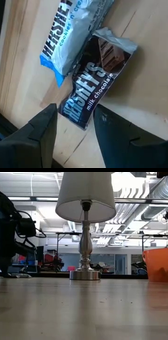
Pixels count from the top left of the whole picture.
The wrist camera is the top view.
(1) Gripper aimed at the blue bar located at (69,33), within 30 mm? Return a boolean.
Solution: false
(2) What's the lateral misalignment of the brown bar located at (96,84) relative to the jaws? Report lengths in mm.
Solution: right 13
